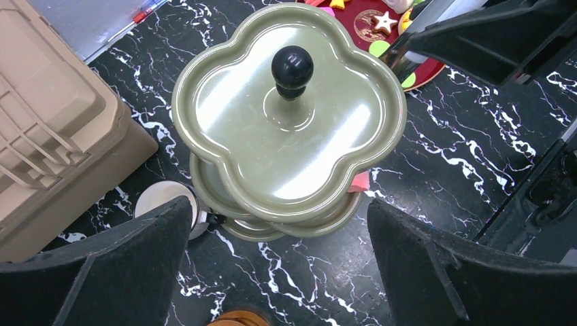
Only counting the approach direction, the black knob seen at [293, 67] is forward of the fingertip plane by 3.7 inches.
